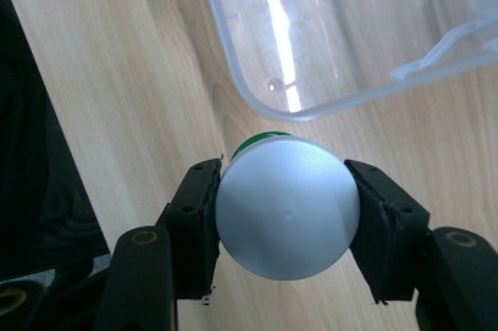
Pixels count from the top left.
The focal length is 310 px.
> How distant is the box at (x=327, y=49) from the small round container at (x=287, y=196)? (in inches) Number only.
8.4
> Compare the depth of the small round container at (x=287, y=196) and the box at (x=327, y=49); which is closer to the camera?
small round container
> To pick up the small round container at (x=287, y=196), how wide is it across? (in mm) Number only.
39
